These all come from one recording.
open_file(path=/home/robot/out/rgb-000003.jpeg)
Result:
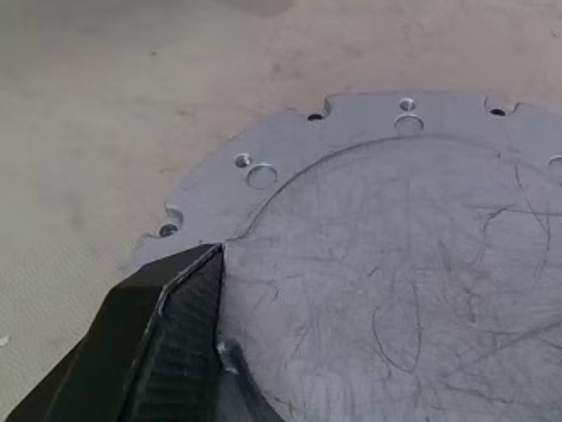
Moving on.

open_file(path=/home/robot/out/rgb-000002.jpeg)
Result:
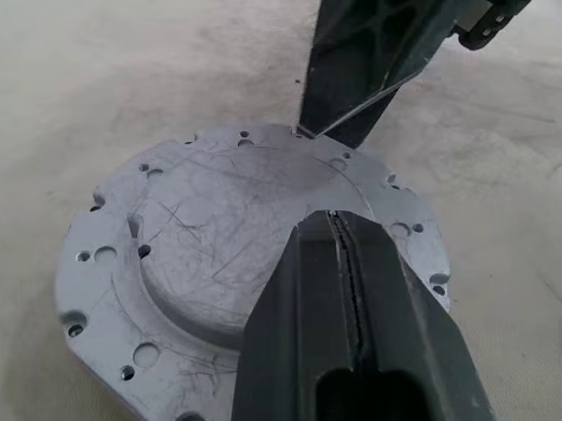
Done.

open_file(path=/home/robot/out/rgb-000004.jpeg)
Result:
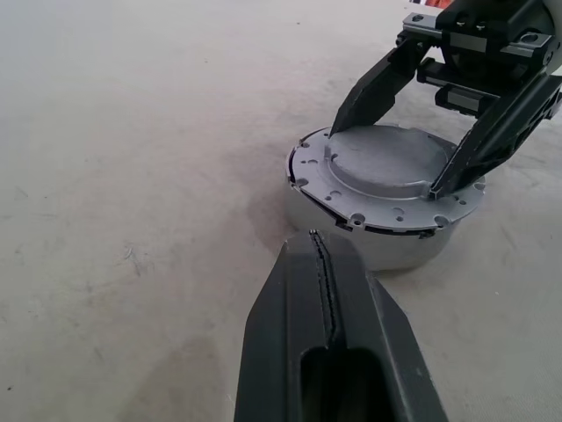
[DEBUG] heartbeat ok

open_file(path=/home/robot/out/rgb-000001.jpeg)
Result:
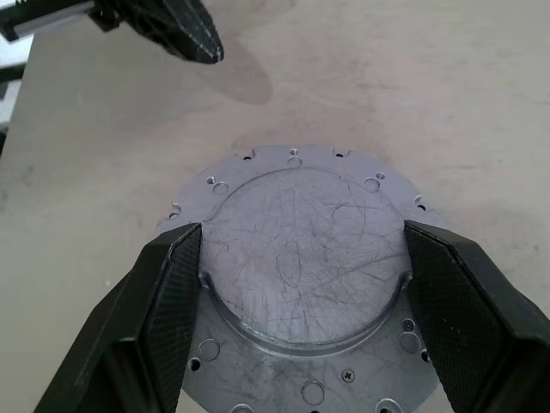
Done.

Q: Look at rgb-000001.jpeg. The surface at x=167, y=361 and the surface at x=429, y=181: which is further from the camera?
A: the surface at x=429, y=181
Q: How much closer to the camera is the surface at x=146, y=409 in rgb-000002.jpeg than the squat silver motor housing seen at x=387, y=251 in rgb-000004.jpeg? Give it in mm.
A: 66 millimetres
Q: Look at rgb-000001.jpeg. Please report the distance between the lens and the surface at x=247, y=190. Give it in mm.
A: 109 millimetres
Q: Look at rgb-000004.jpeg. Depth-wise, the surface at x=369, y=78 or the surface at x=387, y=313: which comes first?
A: the surface at x=387, y=313
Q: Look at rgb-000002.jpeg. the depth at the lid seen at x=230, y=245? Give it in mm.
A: 106 millimetres
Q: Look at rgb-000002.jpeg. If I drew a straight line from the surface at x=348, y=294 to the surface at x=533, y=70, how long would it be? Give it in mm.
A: 217 millimetres
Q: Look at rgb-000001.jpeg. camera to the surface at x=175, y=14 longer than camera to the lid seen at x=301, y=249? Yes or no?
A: yes
